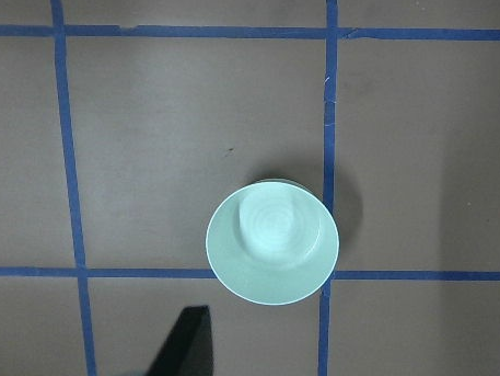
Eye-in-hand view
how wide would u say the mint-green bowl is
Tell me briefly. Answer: About 4.6 in.
